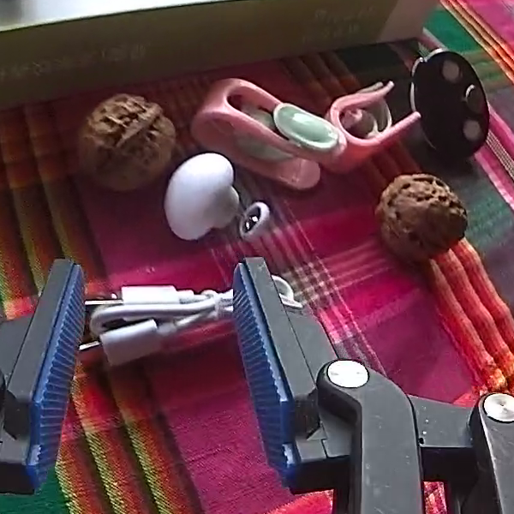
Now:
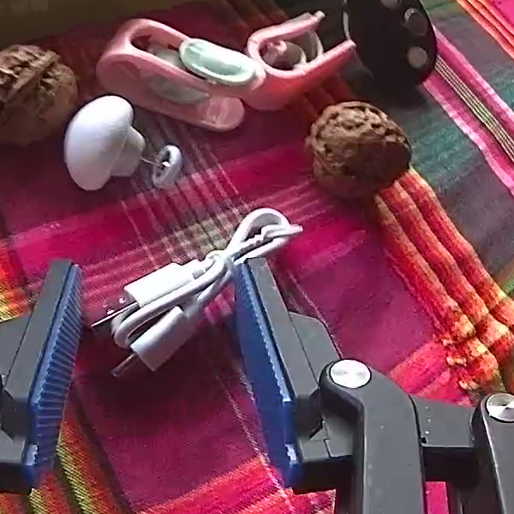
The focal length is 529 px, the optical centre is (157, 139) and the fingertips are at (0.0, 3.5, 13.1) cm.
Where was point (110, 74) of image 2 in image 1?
[204, 129]
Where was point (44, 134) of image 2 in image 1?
[145, 182]
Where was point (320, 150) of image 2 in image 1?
[392, 216]
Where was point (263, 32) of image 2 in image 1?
[342, 100]
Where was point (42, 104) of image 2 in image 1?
[147, 154]
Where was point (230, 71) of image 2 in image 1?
[317, 137]
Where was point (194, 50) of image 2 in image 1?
[286, 115]
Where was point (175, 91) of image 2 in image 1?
[261, 149]
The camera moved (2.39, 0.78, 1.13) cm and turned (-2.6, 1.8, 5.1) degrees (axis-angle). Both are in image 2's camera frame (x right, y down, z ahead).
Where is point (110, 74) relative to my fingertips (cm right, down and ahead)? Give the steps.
Same point in image 1: (204, 129)
Lens distortion: small
Corrected for the turn = (204, 129) rotated by (2.6, -1.8, -5.1) degrees = (185, 102)
Parallax in x = 185 - 110 = 75 px
Pixels from centre = 185 - 157 = 28 px
Depth = (focal length * move right - pixels from centre * move ahead) / parallax = (529 * 2.39 - 28 * 1.13) / 75 = (1264.31 - 31.64) / 75 = 1232.67 / 75 = 16.4 cm
Right of the camera = (x - centre x) * depth / focal length = (110 - 157) * 16.4 / 529 = -1.5 cm
Down from the camera = (y - centre y) * depth / focal length = (74 - 139) * 16.4 / 529 = -2.0 cm
Offset = (right, down, depth) - fingertips = (-1.5, -2.0, 16.4) - (0.0, 3.5, 13.1) = (-1.5, -5.5, 3.3) cm
Would the fingertips close on that exact spot? no
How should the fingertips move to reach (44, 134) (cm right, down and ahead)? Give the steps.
Same point in image 1: (145, 182)
Lens distortion: small
Corrected for the turn = (145, 182) rotated by (2.6, -1.8, -5.1) degrees = (131, 160)
Parallax in x = 131 - 44 = 87 px
Pixels from centre = 131 - 157 = -26 px
Depth = (focal length * move right - pixels from centre * move ahead) / parallax = (529 * 2.39 - (-26) * 1.13) / 87 = (1264.31 - (-29.38)) / 87 = 1293.69 / 87 = 14.9 cm
Right of the camera = (x - centre x) * depth / focal length = (44 - 157) * 14.9 / 529 = -3.2 cm
Down from the camera = (y - centre y) * depth / focal length = (134 - 139) * 14.9 / 529 = -0.1 cm
Offset = (right, down, depth) - fingertips = (-3.2, -0.1, 14.9) - (0.0, 3.5, 13.1) = (-3.2, -3.6, 1.8) cm
Would the fingertips close on that exact spot? no
